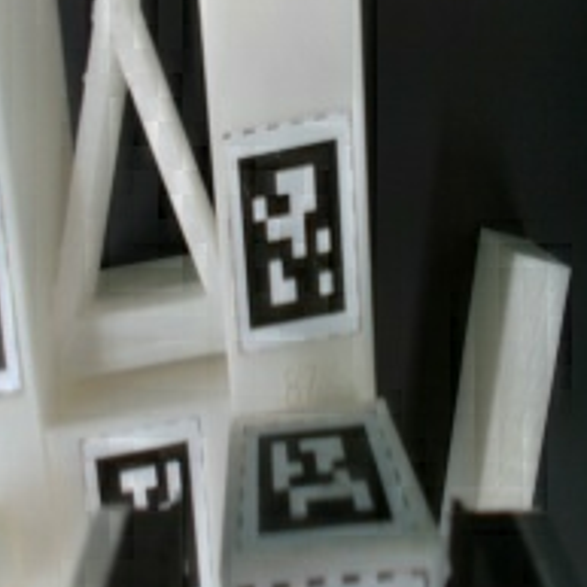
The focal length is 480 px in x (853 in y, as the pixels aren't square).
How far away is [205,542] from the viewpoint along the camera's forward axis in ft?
0.335

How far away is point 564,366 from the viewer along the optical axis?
0.667 ft

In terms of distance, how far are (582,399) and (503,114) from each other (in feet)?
0.254

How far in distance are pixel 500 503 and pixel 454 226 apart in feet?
0.202

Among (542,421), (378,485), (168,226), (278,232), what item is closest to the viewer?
(378,485)

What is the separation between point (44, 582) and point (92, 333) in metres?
0.032

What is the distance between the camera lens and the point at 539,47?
18.6 cm

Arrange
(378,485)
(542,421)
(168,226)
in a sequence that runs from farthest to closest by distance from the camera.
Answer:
1. (168,226)
2. (542,421)
3. (378,485)

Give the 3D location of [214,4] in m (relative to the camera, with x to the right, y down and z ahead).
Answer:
(-0.015, -0.030, 0.089)

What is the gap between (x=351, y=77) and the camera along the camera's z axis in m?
0.090

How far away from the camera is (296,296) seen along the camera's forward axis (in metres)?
0.096

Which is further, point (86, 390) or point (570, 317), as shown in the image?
point (570, 317)

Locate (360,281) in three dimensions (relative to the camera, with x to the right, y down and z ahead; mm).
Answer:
(13, -1, 96)

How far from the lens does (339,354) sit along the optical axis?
0.098 meters

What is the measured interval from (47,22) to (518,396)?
0.522 ft

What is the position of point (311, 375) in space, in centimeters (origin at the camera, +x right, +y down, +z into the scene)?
(0.4, 0.9, 9.8)

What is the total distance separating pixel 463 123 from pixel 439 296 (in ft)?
0.131

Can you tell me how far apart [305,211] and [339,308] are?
0.013 metres

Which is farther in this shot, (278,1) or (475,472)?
(475,472)

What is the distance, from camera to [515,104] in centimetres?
18.9

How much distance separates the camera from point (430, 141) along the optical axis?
0.190 metres

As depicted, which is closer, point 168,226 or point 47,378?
point 47,378

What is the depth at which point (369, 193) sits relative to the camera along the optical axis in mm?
192
